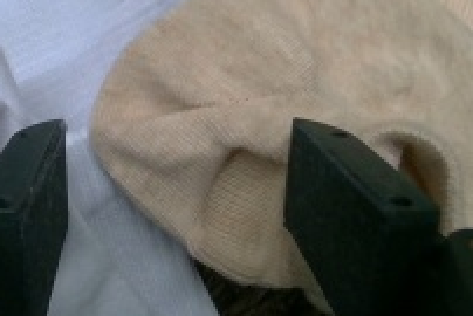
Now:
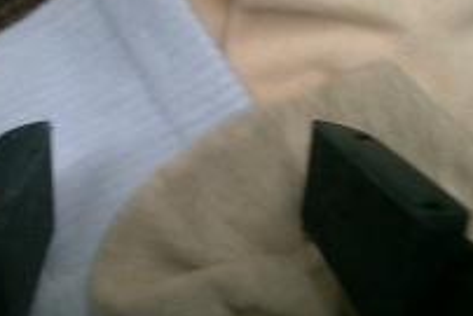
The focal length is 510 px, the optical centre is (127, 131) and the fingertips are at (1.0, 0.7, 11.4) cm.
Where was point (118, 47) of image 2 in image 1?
out of view
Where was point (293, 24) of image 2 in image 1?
out of view
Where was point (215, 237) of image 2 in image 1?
[212, 82]
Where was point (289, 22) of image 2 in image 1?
out of view
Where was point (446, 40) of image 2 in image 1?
out of view
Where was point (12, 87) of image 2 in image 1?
out of view
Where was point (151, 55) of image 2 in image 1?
out of view
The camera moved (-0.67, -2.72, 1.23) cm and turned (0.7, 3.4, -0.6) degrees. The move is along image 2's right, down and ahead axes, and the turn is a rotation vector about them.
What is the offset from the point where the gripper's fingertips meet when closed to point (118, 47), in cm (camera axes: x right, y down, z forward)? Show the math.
Same point in image 1: out of view, so can't triangulate
Depth by eye ≈ 12.5 cm
Right of the camera = (x - centre x) * depth / focal length = (118 - 127) * 12.5 / 510 = -0.2 cm
Down from the camera = (y - centre y) * depth / focal length = (47 - 131) * 12.5 / 510 = -2.1 cm
From the fingertips = (right, down, depth) - fingertips = (-0.2, -2.1, 12.5) - (1.0, 0.7, 11.4) = (-1.2, -2.8, 1.1) cm
Would the fingertips close on that exact spot? no
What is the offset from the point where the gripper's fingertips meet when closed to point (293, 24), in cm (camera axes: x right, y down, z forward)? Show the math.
Same point in image 1: out of view, so can't triangulate
Depth by eye ≈ 11.9 cm
Right of the camera = (x - centre x) * depth / focal length = (293 - 127) * 11.9 / 510 = 3.9 cm
Down from the camera = (y - centre y) * depth / focal length = (24 - 131) * 11.9 / 510 = -2.5 cm
From the fingertips = (right, down, depth) - fingertips = (3.9, -2.5, 11.9) - (1.0, 0.7, 11.4) = (2.9, -3.2, 0.5) cm
Would the fingertips close on that exact spot? no
